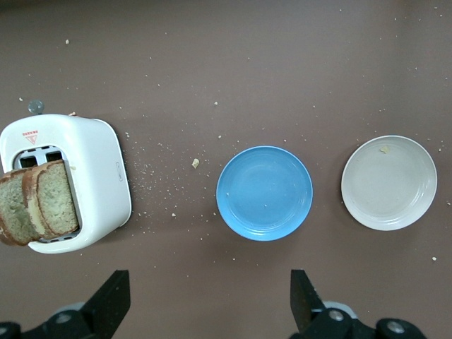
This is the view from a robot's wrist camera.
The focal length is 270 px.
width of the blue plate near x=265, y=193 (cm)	20
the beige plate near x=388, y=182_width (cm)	20
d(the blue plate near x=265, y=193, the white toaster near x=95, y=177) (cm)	32
